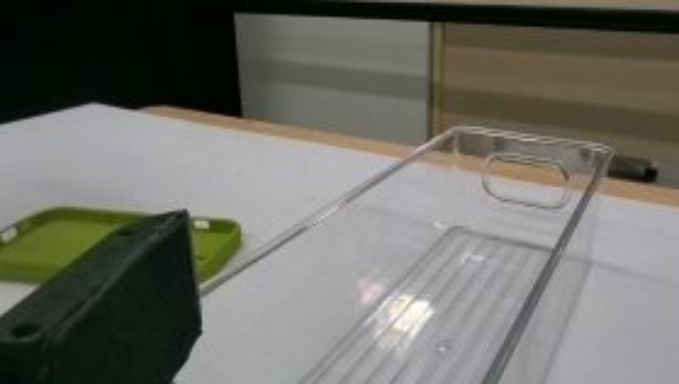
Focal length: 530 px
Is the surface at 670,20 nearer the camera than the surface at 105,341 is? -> No.
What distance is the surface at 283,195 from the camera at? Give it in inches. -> 17.0
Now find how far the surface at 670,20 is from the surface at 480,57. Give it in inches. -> 23.5
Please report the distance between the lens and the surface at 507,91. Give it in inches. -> 57.2
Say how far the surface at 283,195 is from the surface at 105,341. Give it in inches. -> 14.2
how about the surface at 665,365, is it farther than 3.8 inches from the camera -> Yes.
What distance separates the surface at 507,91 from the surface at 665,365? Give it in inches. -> 52.1
